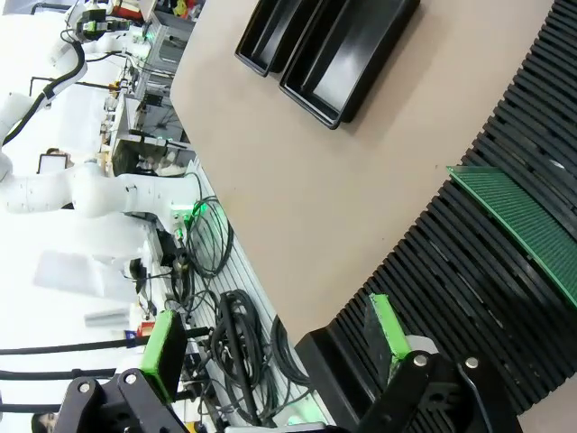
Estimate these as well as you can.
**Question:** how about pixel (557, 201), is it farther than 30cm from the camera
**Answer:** no

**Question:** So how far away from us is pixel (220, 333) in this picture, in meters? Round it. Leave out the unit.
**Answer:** 0.78

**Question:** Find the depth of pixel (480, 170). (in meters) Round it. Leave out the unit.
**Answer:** 0.19

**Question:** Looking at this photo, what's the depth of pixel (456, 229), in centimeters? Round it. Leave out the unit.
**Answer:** 23

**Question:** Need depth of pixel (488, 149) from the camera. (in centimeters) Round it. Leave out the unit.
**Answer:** 21

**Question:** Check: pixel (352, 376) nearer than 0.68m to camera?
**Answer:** yes

